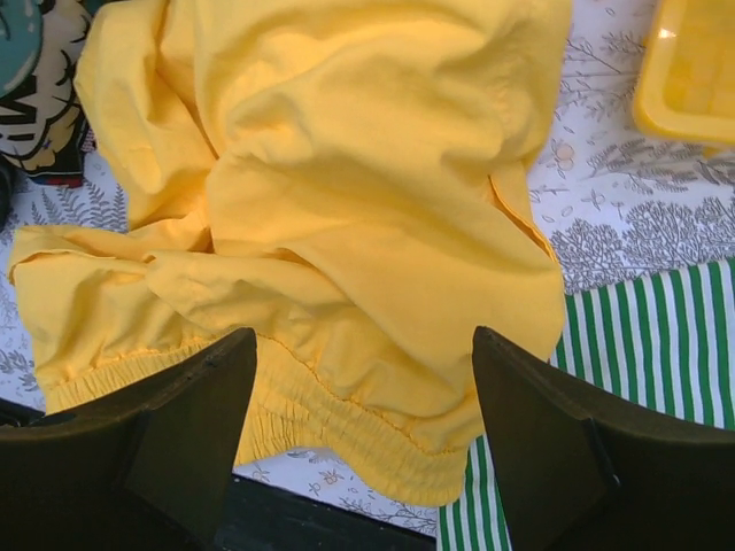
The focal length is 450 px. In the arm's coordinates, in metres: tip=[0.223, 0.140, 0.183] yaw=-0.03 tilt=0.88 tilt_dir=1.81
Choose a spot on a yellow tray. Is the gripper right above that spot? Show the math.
Yellow tray: pixel (685, 92)
Going straight down, the gripper lands at: (413, 315)
Offset right in the picture ≈ 0.140 m
Offset up in the picture ≈ 0.125 m
Picture right, in the arm's axes = (cos(yaw), sin(yaw)) = (cos(-0.03), sin(-0.03)) = (1.000, -0.030)
Picture up, in the arm's axes = (-sin(yaw), cos(yaw)) = (0.030, 1.000)
Move = offset right × picture right + offset up × picture up = 0.140 × (1.000, -0.030) + 0.125 × (0.030, 1.000) = (0.144, 0.121) m
Goal = tip + move = (0.223, 0.140) + (0.144, 0.121) = (0.367, 0.261) m
Distance to move = √(0.144² + 0.121²) = 0.188 m
Lined up (within 0.02 m)? 0.188 ≥ 0.02, so no
